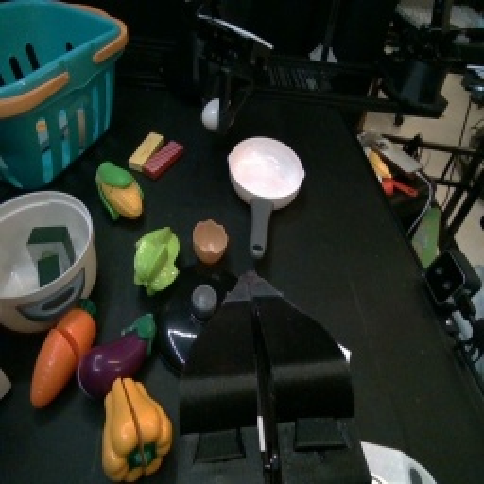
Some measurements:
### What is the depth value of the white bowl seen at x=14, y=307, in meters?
0.257 m

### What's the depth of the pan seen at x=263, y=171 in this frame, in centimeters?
48.3 cm

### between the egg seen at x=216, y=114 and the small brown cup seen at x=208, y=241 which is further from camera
The egg

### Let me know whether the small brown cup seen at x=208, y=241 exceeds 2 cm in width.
Yep

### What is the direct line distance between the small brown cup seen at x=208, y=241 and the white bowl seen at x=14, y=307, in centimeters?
19.7 cm

